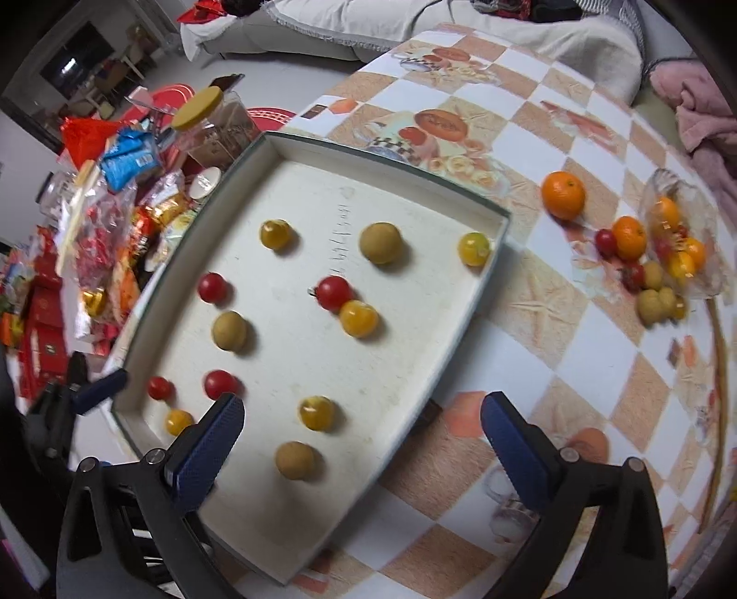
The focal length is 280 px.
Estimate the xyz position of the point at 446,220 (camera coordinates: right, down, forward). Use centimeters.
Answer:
(6.1, -6.7, 18.9)

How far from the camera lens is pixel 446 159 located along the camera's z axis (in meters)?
0.203

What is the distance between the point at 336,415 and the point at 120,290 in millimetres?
433

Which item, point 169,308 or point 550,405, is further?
point 169,308

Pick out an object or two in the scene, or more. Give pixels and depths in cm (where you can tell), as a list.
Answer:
- orange [562,195]: 15.3 cm
- white tray [475,292]
- stem [312,292]: 19.1 cm
- checkered tablecloth [599,368]: 14.8 cm
- yellow tomato [359,317]: 16.4 cm

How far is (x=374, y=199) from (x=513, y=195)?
11.2 centimetres

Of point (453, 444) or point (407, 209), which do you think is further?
point (407, 209)

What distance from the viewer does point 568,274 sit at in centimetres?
16.7

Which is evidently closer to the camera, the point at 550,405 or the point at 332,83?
the point at 550,405

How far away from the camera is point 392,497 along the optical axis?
15.8 cm

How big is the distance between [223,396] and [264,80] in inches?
71.05

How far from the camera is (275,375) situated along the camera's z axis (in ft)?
0.600

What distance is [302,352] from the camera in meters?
0.183

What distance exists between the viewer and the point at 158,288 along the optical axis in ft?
0.612

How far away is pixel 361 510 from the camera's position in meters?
0.159

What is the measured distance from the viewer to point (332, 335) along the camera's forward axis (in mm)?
183

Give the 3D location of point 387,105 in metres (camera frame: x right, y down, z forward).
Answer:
(0.026, -0.210, 0.227)

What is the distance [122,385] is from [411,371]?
215 mm
